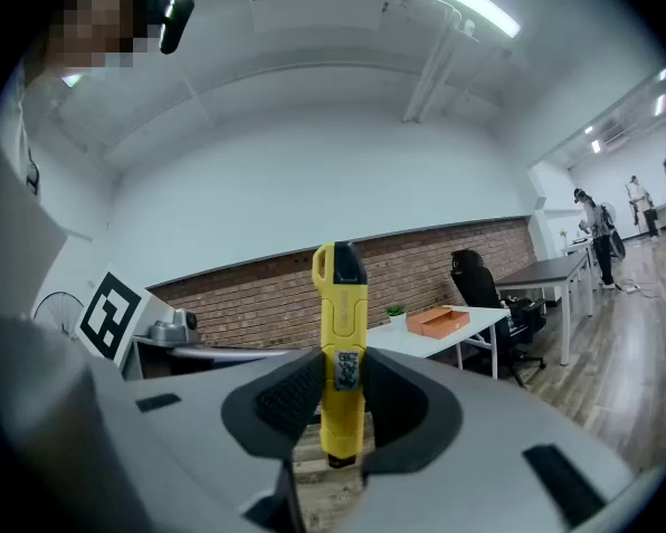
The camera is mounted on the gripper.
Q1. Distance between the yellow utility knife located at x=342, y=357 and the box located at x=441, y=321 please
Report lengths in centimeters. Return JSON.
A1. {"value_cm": 95}

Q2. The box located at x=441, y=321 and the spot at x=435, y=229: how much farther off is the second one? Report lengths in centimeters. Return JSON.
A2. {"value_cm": 64}

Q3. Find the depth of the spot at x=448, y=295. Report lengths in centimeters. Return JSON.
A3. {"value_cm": 135}

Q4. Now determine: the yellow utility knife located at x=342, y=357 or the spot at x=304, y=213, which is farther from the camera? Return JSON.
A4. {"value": "spot at x=304, y=213"}

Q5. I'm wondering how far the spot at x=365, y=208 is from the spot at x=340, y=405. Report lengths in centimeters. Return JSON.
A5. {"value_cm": 134}

